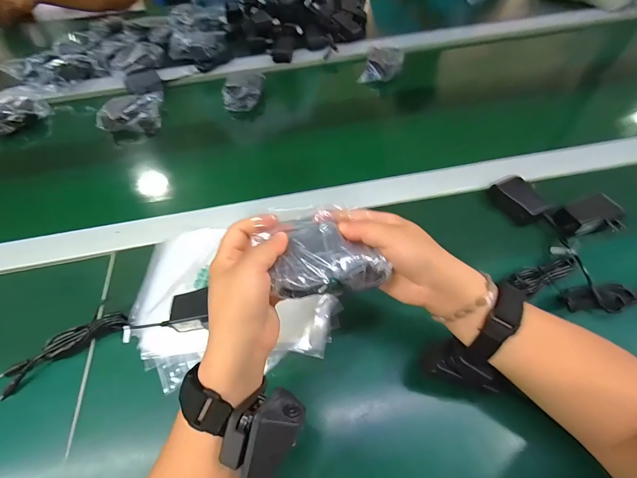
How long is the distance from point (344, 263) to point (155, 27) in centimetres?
92.2

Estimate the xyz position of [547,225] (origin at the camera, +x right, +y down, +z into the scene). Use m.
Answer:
(0.307, -0.019, 0.412)

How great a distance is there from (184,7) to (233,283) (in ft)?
3.28

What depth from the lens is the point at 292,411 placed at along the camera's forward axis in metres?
0.20

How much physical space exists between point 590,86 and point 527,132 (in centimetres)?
35.1

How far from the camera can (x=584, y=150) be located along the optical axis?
793mm

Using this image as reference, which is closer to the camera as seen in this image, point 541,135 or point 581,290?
point 581,290

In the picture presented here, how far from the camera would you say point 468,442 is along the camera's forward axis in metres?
0.31

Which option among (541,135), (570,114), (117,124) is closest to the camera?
(117,124)

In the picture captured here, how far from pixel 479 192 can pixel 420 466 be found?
360 mm

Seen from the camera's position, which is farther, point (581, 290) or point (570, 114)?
point (570, 114)

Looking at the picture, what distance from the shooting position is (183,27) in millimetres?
800

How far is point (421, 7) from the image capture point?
98.6cm

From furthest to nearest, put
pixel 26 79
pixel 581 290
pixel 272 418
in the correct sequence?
pixel 26 79
pixel 581 290
pixel 272 418

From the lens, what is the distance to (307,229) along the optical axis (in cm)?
27.3

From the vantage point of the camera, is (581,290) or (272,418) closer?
(272,418)

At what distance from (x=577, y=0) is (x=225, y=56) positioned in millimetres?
956

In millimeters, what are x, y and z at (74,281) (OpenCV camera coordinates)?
(-408, 72, 516)

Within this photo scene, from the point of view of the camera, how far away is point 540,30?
98.6 centimetres

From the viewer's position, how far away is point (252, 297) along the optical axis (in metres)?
0.23

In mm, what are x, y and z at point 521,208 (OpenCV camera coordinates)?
(278, -41, 422)

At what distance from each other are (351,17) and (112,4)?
2.567 ft

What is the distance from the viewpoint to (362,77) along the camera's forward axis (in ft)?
2.21
